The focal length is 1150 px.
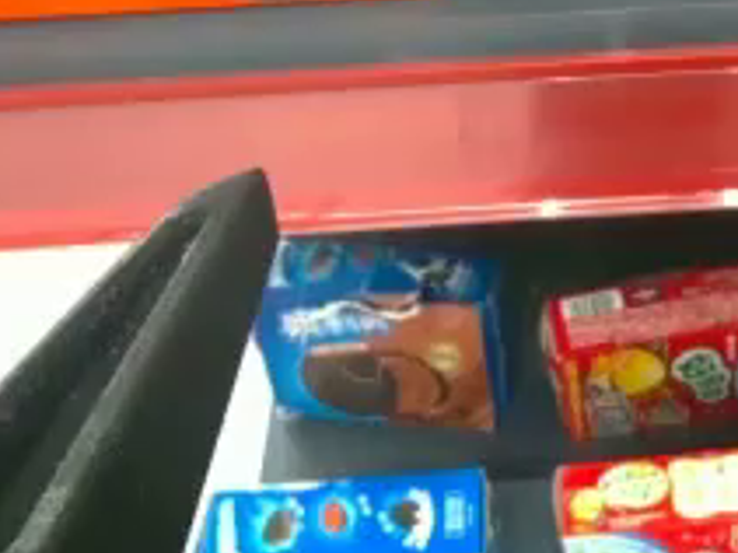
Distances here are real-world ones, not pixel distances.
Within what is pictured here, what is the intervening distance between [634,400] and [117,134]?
1.203 ft

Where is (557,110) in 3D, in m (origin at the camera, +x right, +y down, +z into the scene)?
(0.042, -0.036, 0.252)

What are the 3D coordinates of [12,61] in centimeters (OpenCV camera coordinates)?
(-7.6, -4.7, 27.8)

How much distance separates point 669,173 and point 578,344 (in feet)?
0.968

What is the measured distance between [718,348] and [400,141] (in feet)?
1.061

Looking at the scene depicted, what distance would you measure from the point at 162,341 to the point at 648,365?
1.548 feet

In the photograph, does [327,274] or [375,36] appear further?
[327,274]

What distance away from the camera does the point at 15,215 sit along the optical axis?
0.285 m

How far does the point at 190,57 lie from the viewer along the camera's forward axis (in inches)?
10.54

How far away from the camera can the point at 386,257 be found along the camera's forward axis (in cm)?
56.0

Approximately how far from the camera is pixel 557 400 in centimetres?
58.7

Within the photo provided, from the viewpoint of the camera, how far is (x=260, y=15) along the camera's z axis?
0.269 metres

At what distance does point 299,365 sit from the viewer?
60.0cm

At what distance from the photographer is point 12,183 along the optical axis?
0.924ft

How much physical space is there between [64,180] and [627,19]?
131 millimetres

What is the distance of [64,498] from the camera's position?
0.295ft

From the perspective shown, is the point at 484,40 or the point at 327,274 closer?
the point at 484,40

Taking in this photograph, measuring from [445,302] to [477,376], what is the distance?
0.062m

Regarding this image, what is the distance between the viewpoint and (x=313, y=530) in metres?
0.532

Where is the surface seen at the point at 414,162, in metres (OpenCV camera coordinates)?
(0.011, -0.025, 0.263)
